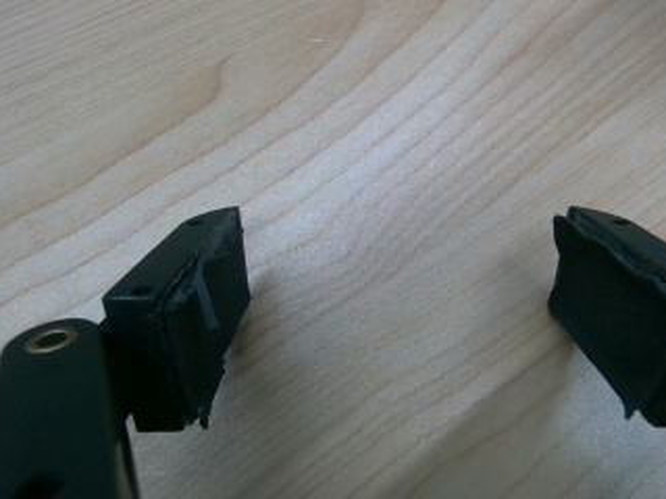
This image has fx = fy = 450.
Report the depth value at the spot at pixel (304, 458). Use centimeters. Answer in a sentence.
The camera is 8.9 cm from the spot at pixel (304, 458).

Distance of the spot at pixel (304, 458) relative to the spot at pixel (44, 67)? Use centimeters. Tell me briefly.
Best guess: 13.3 cm.

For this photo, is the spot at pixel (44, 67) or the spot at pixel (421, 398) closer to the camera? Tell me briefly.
Going with the spot at pixel (421, 398).

